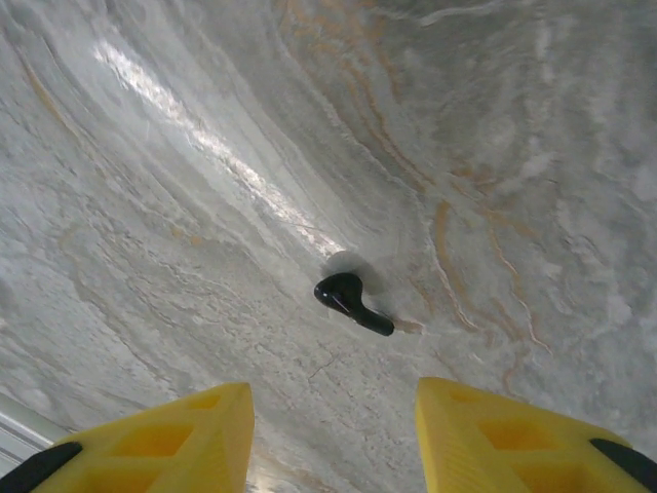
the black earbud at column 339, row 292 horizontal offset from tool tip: 0.2 cm right
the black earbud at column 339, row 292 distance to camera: 13.6 cm
